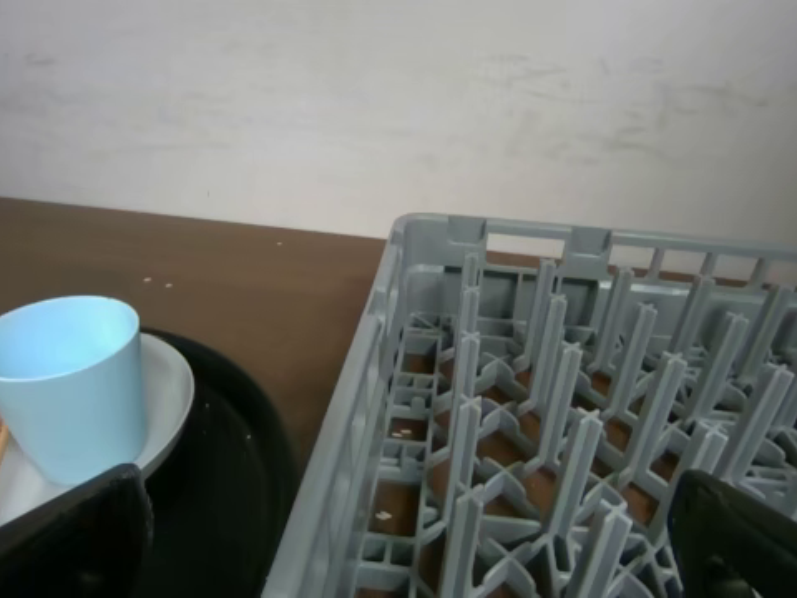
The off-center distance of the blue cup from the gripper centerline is 20 cm to the left.
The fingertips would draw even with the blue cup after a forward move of 19 cm.
